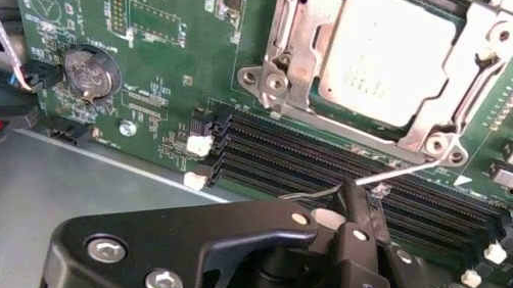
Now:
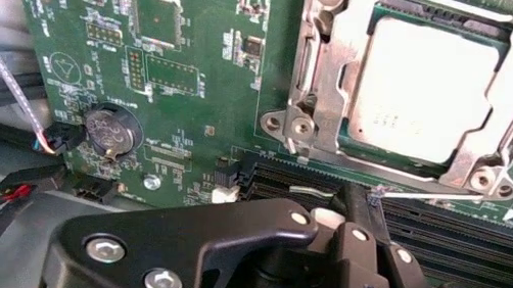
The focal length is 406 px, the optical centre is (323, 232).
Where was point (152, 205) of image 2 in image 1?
[126, 152]
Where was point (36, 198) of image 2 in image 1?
[8, 135]
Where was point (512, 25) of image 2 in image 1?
[469, 2]
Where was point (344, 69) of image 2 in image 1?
[318, 30]
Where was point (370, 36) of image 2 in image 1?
[343, 0]
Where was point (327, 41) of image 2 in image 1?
[304, 2]
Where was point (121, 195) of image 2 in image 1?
[95, 140]
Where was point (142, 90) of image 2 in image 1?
[123, 34]
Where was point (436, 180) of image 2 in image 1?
[396, 143]
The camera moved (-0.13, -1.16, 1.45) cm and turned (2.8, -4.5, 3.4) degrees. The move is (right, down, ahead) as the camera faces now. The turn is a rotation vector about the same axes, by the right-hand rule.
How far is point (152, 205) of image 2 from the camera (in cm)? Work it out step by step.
Match in image 1: (126, 152)
Lens distortion: small
With the camera's turn undone = (126, 152) rotated by (-2.8, 4.5, -3.4) degrees = (162, 185)
Shift in y = 185 - 205 = -20 px
Pixels from centre = 185 - 232 = -47 px
Depth = (focal length · move down - pixels from centre · move ahead) / shift = (406 · (-1.16) - (-47) · 1.45) / (-20) = (-470.96 - (-68.15)) / (-20) = -402.81 / (-20) = 20.1 cm
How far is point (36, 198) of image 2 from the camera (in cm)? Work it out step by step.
Match in image 1: (8, 135)
Lens distortion: small
With the camera's turn undone = (8, 135) rotated by (-2.8, 4.5, -3.4) degrees = (55, 177)
Shift in y = 177 - 198 = -21 px
Pixels from centre = 177 - 232 = -55 px
Depth = (focal length · move down - pixels from centre · move ahead) / shift = (406 · (-1.16) - (-55) · 1.45) / (-21) = (-470.96 - (-79.75)) / (-21) = -391.21 / (-21) = 18.6 cm
